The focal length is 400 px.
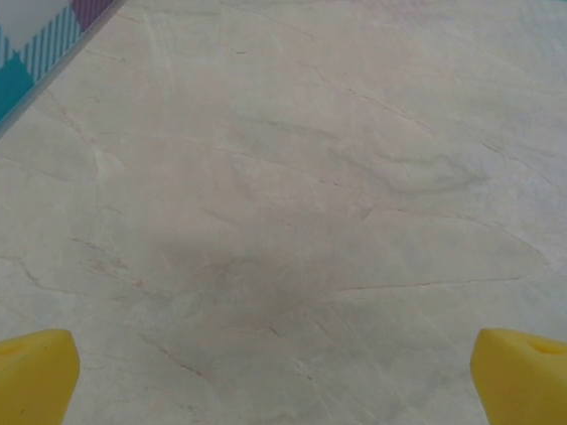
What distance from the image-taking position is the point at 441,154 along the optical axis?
263 mm

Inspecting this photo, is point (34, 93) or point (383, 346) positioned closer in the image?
point (383, 346)

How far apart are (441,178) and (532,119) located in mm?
94

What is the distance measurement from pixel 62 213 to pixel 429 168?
0.231 meters

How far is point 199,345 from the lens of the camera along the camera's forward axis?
0.194 m

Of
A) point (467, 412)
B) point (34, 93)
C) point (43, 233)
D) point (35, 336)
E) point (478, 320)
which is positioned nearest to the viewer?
point (35, 336)

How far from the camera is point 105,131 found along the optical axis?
272 mm

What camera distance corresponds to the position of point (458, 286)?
0.213m

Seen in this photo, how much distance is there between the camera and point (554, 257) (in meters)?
0.224

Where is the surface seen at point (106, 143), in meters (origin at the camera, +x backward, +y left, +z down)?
(-0.266, 0.122, -0.047)

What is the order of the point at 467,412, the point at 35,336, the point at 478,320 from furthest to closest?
the point at 478,320 → the point at 467,412 → the point at 35,336

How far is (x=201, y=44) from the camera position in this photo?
32.7 cm

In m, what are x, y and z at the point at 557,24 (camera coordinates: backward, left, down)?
(-0.347, -0.240, -0.165)

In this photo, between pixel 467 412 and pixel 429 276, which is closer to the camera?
pixel 467 412

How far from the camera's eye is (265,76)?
0.306m

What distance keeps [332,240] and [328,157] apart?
6.2 centimetres

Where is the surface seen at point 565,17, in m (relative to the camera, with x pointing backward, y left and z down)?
(-0.353, -0.251, -0.174)

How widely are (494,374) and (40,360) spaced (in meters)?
0.097

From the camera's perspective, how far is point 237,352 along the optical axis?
7.59 inches

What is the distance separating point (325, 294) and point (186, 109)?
168 mm

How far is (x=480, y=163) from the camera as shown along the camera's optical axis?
0.852 feet

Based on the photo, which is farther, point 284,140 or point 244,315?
point 284,140

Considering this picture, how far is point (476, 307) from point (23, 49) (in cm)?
41.4
